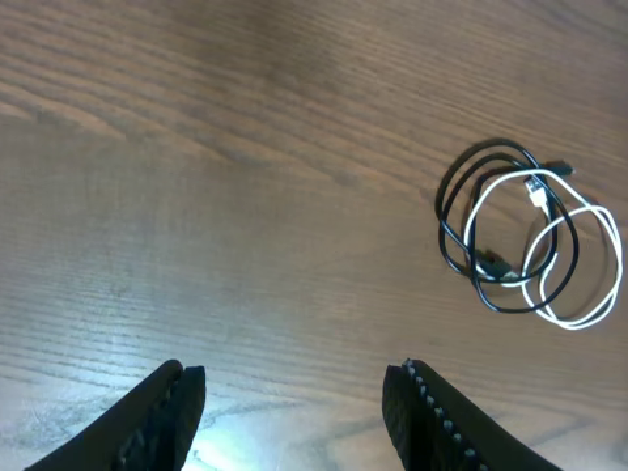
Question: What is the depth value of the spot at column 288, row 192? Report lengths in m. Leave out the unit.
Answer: 0.339

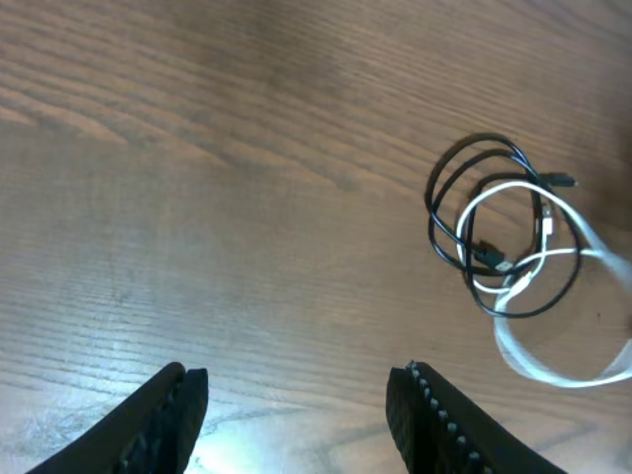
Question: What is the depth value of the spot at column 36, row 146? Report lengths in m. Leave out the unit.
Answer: 0.287

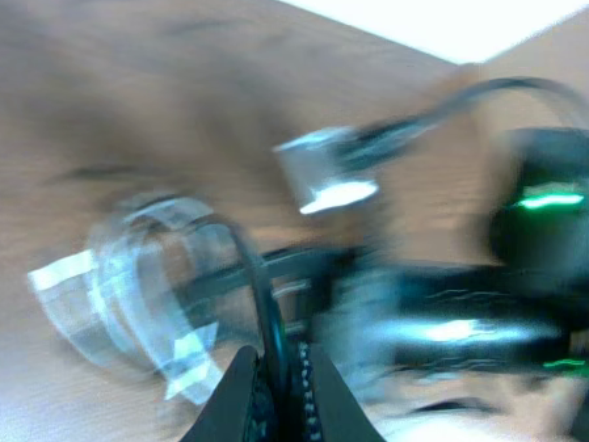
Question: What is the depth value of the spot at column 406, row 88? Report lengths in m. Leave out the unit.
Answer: 0.761

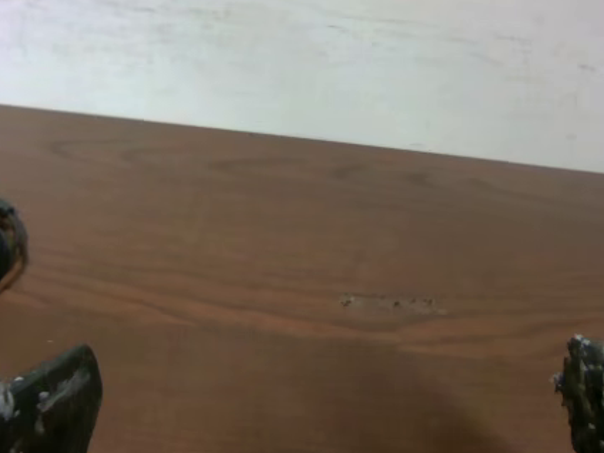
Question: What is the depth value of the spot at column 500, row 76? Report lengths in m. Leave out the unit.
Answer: 0.546

